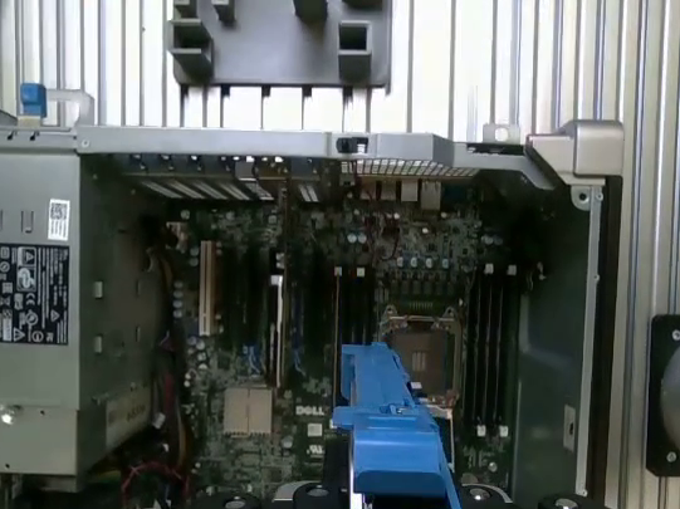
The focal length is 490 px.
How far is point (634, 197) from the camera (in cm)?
47.2
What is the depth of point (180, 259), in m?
0.455
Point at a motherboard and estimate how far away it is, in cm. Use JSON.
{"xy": [250, 382], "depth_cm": 46.2}
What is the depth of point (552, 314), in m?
0.388
